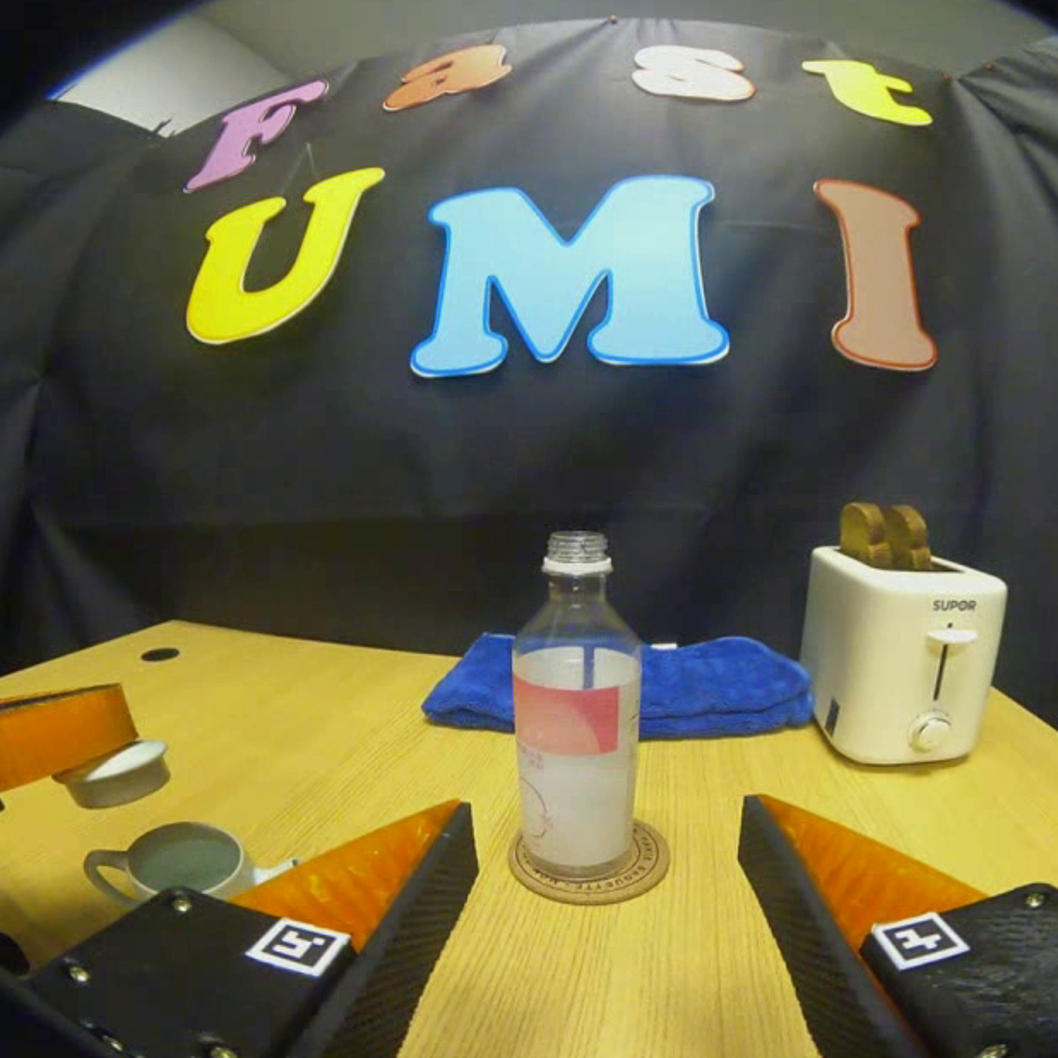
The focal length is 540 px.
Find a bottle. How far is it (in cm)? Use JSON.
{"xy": [577, 726], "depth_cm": 21.2}
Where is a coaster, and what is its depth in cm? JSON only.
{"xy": [596, 889], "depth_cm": 22.9}
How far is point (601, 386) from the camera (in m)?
0.57
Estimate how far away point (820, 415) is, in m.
0.54
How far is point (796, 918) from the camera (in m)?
0.09
